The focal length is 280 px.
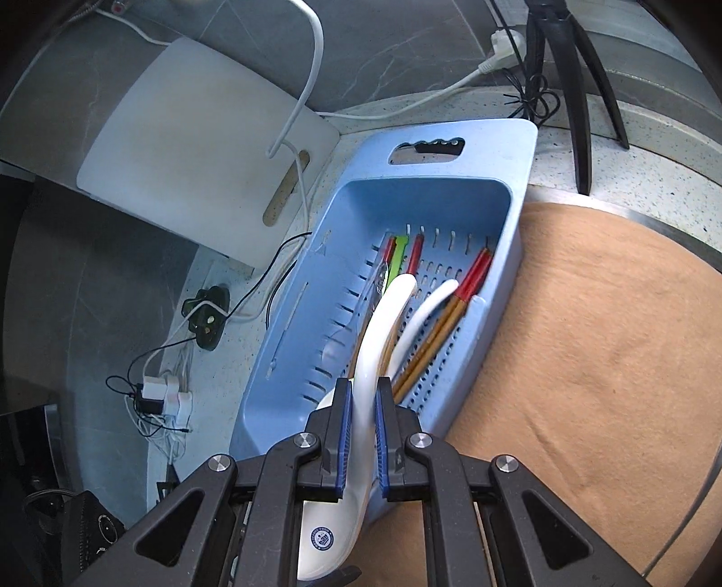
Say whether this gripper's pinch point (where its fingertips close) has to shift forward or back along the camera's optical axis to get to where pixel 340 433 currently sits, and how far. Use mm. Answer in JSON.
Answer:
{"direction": "back", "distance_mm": 43}

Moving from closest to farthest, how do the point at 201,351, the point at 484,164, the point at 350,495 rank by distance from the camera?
the point at 350,495, the point at 484,164, the point at 201,351

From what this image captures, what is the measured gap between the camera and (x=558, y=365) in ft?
0.459

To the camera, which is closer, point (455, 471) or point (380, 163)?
point (455, 471)

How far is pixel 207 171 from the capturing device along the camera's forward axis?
31.4 centimetres

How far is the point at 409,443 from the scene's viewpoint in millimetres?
78

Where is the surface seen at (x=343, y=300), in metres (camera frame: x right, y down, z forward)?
(-0.020, -0.014, 0.289)

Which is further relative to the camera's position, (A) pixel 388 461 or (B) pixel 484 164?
(B) pixel 484 164

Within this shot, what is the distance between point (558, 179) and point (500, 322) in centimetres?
16.8

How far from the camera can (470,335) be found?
130 millimetres

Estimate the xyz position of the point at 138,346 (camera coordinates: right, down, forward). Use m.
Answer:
(-0.559, 0.080, 0.528)

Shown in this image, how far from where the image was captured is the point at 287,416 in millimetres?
281

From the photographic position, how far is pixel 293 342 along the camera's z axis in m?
0.268

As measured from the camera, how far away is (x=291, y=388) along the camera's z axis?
0.927ft

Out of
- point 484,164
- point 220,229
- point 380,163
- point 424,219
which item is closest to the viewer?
point 484,164

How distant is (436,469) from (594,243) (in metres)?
0.178

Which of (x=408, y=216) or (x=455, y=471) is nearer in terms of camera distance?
(x=455, y=471)

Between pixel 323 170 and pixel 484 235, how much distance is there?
0.319m

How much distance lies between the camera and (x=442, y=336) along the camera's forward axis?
21.7cm

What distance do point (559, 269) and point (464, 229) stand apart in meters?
0.092

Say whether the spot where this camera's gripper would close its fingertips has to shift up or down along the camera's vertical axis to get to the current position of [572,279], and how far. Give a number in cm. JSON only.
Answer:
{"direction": "up", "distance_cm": 5.9}

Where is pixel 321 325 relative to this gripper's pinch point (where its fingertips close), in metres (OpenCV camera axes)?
(-0.043, -0.025, 0.154)

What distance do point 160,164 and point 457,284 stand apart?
1.313 ft

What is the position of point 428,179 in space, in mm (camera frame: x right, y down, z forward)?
(48, -98, 183)

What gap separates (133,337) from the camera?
513mm

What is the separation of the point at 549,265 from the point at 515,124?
4.07 inches

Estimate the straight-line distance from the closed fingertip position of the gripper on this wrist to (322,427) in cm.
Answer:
4.3
